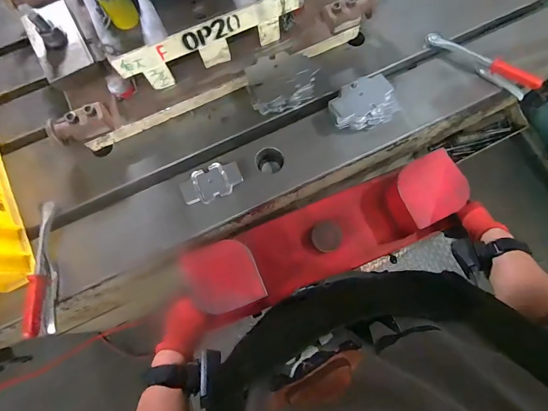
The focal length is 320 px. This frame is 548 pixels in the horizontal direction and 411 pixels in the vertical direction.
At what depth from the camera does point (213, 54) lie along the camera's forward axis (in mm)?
582

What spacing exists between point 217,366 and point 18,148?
0.556 metres

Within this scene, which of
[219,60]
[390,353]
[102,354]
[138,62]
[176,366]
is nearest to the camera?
[390,353]

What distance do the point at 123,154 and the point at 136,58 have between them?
7.12 inches

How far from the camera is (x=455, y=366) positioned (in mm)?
215

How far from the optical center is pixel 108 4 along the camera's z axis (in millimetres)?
510

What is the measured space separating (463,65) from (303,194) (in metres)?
0.405

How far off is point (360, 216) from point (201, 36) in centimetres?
43.3

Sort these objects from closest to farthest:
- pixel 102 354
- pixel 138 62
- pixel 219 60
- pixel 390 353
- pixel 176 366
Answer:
pixel 390 353, pixel 176 366, pixel 138 62, pixel 219 60, pixel 102 354

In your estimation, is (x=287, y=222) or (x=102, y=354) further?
(x=102, y=354)

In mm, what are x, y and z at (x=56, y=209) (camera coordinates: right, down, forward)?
(-373, 6, 592)

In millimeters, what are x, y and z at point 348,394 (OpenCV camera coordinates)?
(53, 132, 223)

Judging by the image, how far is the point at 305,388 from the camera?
24.6 centimetres

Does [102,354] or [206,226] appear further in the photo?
[102,354]

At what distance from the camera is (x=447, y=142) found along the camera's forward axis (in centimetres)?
88.0

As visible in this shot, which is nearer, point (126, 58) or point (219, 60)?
point (126, 58)

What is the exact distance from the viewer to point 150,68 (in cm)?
56.1

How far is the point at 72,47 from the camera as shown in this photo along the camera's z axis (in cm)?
59.9

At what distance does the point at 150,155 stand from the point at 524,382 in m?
0.598

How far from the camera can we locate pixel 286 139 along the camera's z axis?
24.08 inches

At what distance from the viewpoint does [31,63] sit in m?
0.673

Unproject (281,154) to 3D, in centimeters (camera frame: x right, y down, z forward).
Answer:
(1.5, -9.4, 60.3)

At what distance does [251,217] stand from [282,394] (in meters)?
0.391
